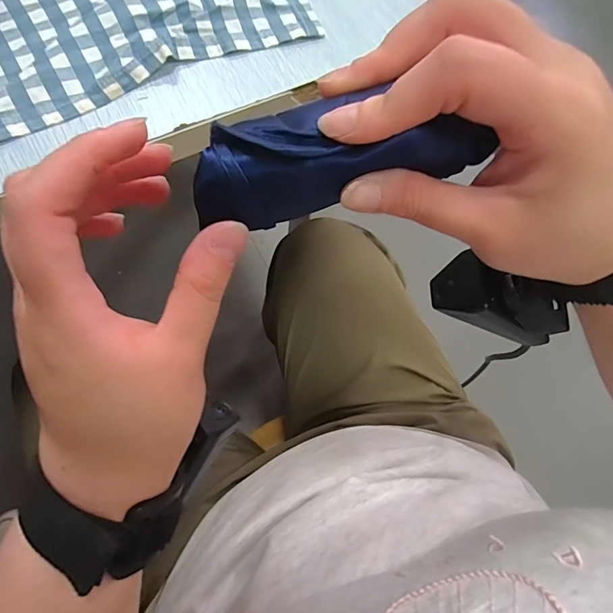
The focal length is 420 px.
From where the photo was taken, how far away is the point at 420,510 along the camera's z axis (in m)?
0.27

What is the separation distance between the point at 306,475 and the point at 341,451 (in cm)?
3.8

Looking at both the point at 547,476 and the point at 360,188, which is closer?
the point at 360,188

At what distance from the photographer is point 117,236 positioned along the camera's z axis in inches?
7.04

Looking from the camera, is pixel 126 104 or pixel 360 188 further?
pixel 126 104

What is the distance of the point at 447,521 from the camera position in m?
0.26

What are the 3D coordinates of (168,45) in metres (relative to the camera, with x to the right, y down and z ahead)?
(-0.089, -0.168, 0.270)

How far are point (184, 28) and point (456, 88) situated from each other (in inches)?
9.40

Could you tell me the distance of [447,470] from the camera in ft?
1.06

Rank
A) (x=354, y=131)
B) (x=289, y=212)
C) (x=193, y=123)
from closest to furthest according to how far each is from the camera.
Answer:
(x=354, y=131)
(x=289, y=212)
(x=193, y=123)

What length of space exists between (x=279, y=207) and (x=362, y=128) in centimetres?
4.0

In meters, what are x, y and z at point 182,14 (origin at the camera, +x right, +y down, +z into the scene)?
(-0.087, -0.204, 0.294)

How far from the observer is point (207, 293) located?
0.14 metres

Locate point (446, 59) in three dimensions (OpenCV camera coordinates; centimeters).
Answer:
(3.9, -6.8, 11.6)

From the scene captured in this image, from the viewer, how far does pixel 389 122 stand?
0.13 meters

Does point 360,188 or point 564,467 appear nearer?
point 360,188

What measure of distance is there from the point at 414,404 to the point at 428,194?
1.029ft

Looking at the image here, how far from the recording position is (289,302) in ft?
1.67

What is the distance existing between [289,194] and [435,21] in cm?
7.2

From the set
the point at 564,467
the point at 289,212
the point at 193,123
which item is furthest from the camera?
the point at 564,467

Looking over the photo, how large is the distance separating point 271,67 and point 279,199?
7.27 inches

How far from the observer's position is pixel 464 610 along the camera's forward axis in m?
0.17

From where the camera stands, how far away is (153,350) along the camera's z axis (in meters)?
0.14
